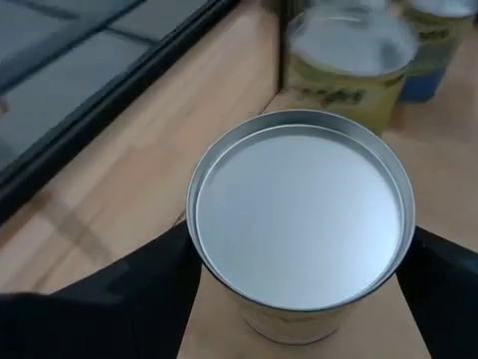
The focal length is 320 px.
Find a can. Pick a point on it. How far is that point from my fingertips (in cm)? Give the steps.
Where the fingertips would meet: at (304, 239), depth: about 11.0 cm
Can: at (300, 220), depth: about 9.0 cm
Ahead = object depth - fingertip depth = 9.0 - 11.0 = -2.0 cm
Right of the fingertips: about -0.3 cm
Down from the fingertips: about -0.9 cm
Distance = sqrt(ahead^2 + right^2 + down^2) = sqrt((-2.0)^2 + (-0.3)^2 + (-0.9)^2) = 2.2 cm
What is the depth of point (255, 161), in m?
0.102
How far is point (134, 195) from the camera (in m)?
0.278
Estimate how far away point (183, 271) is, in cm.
8.6
